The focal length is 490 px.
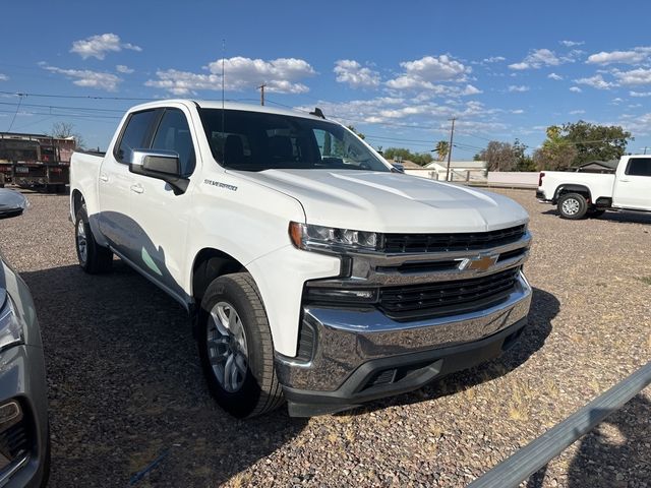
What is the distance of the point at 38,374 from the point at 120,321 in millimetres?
2622

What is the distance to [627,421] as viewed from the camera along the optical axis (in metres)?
3.04

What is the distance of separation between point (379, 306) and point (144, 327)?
260cm

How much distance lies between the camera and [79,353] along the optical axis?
3.67m

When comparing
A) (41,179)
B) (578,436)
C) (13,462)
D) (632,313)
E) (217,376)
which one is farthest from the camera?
(41,179)

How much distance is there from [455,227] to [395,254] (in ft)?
1.31

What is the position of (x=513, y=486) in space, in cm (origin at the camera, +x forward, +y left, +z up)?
(171, -65, -85)

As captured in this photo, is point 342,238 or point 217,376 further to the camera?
point 217,376

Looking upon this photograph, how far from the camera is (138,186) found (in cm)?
400

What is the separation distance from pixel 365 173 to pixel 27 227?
8.60 metres

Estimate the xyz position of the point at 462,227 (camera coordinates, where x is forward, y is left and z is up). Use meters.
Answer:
(2.55, -0.71, 0.09)

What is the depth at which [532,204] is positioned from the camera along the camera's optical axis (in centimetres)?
2075

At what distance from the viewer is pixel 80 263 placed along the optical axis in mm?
6098

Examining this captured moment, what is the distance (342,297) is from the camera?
7.69 ft

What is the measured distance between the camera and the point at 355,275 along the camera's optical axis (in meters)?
2.32

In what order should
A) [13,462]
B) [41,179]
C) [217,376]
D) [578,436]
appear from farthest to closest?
[41,179], [217,376], [578,436], [13,462]

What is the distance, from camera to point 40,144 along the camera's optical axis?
57.2ft

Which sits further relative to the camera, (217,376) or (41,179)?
(41,179)

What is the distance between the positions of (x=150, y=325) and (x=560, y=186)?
14.1 meters

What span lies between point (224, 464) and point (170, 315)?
2.30 meters

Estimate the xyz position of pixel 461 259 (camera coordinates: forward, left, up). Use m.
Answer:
(2.58, -0.72, -0.08)

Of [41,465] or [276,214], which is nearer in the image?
[41,465]

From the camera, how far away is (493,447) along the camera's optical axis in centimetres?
275
